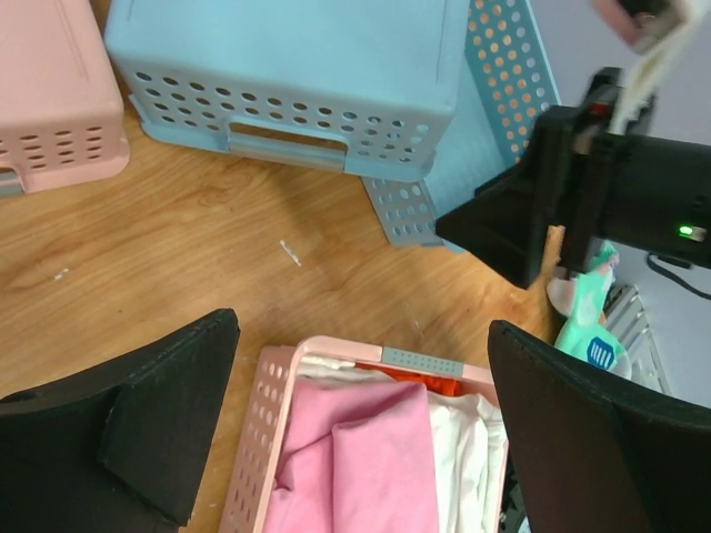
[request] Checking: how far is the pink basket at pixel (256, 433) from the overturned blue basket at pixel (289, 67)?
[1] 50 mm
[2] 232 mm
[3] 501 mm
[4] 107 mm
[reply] 2
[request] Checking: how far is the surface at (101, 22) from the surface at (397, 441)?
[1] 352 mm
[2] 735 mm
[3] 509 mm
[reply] 1
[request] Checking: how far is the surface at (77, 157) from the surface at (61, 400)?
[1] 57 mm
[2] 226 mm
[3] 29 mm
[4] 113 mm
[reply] 2
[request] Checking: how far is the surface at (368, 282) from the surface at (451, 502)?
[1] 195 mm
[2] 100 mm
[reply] 1
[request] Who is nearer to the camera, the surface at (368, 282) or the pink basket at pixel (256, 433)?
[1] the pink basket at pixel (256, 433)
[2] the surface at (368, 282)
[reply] 1
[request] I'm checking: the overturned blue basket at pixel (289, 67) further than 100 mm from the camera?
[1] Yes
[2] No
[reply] 1
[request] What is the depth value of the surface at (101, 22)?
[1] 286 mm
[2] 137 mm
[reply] 1
